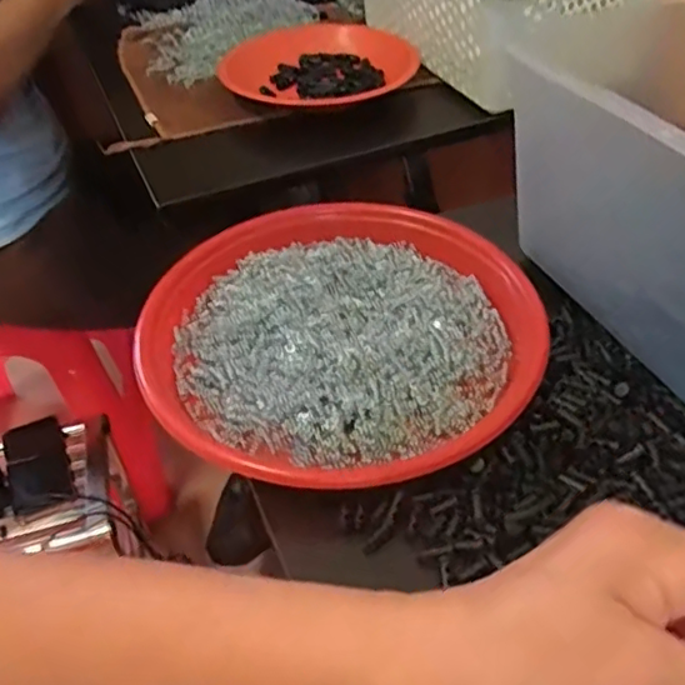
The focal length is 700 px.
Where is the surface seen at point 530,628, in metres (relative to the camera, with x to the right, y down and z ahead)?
(0.057, 0.086, 0.211)

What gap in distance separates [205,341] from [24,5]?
52.5cm

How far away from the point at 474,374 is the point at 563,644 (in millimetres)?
216

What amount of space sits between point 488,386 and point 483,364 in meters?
0.017

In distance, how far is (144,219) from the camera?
0.870 metres

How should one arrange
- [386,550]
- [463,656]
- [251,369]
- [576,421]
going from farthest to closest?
1. [251,369]
2. [576,421]
3. [386,550]
4. [463,656]

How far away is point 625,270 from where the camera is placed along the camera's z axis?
410 millimetres

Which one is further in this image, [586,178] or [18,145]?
[18,145]

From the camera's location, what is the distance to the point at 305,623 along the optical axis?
24.1 centimetres

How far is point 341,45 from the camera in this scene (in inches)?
29.56

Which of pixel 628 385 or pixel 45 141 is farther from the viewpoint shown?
pixel 45 141

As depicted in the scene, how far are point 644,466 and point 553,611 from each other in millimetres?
170

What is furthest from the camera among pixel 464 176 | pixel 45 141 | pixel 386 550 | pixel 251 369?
pixel 45 141

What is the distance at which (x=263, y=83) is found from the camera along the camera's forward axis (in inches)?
27.78

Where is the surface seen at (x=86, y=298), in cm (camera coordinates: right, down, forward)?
(-34.0, -5.9, 93.0)

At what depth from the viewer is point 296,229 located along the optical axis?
0.504 metres

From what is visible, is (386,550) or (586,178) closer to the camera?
(386,550)

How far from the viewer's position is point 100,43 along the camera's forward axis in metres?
1.062

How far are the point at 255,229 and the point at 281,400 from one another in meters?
0.156

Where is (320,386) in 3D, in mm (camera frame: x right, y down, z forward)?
(-12, 25, 390)

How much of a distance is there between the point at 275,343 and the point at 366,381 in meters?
0.065

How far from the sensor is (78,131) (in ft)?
3.766

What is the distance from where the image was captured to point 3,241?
86.4cm
